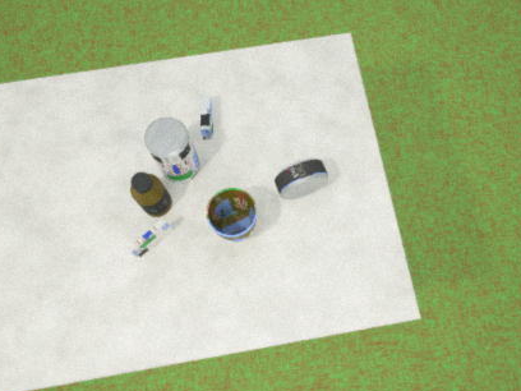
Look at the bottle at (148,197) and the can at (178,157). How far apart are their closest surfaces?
1.8 centimetres
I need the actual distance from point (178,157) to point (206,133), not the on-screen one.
11.4 centimetres
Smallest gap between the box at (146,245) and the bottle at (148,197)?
2.1 centimetres
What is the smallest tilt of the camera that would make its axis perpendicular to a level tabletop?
18 deg
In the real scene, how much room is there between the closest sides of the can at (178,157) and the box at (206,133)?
2.8 centimetres
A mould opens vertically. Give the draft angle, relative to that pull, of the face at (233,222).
90 deg
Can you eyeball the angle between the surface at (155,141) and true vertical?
89 deg
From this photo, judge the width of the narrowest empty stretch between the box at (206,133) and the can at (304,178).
13.9 centimetres
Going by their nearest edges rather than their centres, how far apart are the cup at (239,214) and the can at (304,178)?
4.8 centimetres
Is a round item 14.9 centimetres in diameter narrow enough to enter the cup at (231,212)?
nope
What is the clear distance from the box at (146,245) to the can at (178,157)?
7.5 centimetres
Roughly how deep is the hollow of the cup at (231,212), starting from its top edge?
7.9 centimetres
